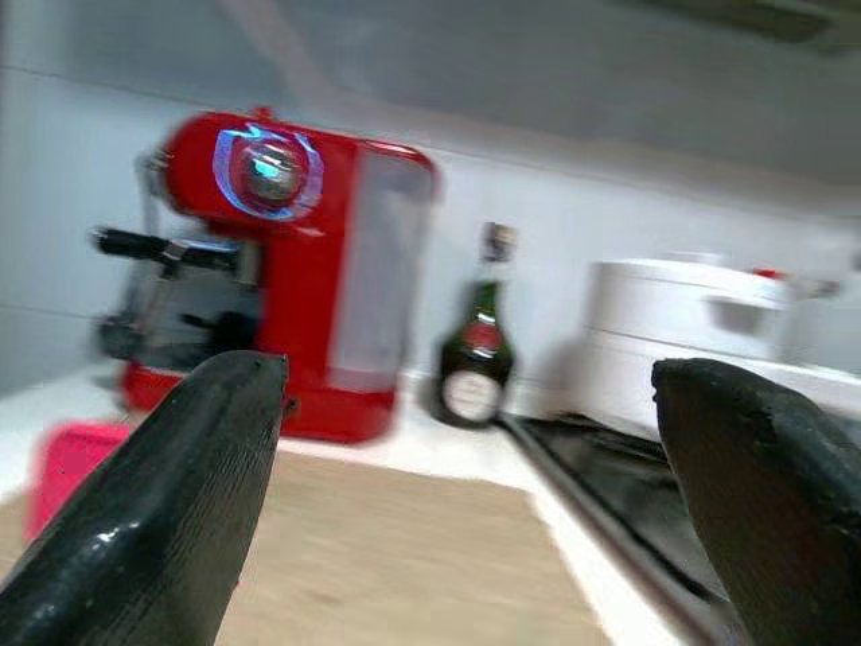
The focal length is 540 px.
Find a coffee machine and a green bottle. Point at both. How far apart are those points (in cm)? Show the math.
Coffee machine: at (315, 214), depth ~ 47.8 cm
Green bottle: at (476, 357), depth ~ 62.7 cm
Gap across the image ~ 20.7 cm
Depth gap = 62.7 - 47.8 = 14.9 cm
Total distance = sqrt(gap across the image**2 + depth gap**2) = sqrt(20.7**2 + 14.9**2) = 25.5 cm
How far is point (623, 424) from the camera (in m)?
0.535
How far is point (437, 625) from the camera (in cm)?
25.6
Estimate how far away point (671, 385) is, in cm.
9.4
